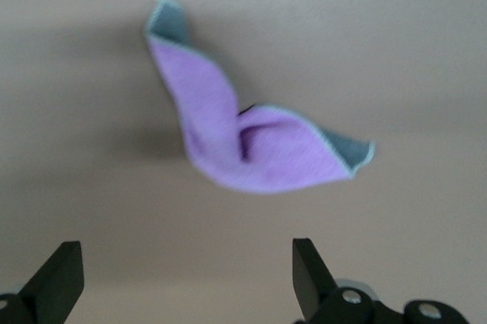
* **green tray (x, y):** Not found.
